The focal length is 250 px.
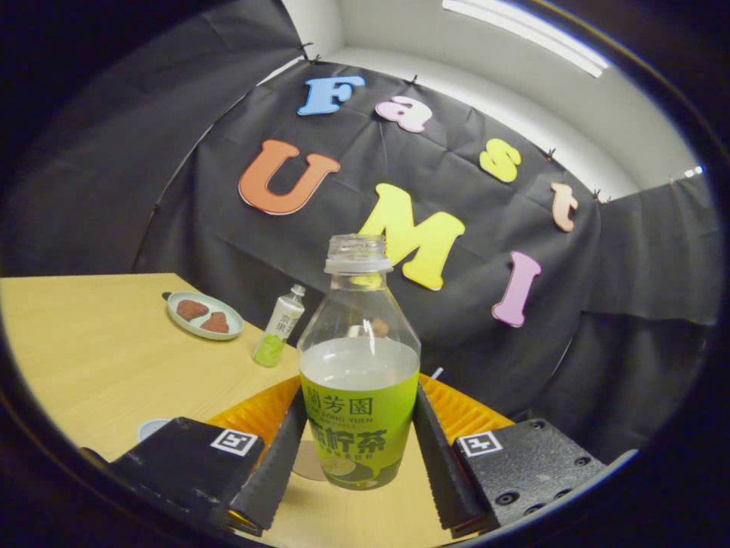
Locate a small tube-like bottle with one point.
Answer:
[278, 328]

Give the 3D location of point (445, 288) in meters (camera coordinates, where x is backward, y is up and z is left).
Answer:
(-0.773, -0.052, -0.265)

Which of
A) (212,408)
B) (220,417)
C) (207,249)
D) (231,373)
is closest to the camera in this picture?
(220,417)

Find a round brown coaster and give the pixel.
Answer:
[309, 460]

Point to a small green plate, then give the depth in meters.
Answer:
(204, 314), 0.522 meters

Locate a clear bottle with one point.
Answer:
(360, 365)

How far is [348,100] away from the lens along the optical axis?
77.3cm

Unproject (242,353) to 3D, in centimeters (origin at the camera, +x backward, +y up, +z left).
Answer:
(-50.5, -21.7, 29.4)

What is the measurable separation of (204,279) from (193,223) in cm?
23.0

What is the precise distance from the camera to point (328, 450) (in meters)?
0.10

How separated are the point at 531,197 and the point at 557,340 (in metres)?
0.71

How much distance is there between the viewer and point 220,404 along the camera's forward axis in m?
0.28

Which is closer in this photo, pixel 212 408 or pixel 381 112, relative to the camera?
pixel 212 408

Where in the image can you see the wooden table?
[98,358]

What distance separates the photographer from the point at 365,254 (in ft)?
0.37

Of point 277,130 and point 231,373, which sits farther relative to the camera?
point 277,130

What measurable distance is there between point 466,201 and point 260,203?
0.72 metres

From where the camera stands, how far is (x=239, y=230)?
697 millimetres

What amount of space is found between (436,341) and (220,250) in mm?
779

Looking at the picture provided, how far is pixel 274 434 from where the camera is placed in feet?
0.24

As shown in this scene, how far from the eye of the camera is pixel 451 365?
0.76 m

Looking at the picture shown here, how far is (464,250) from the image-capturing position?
0.79 m
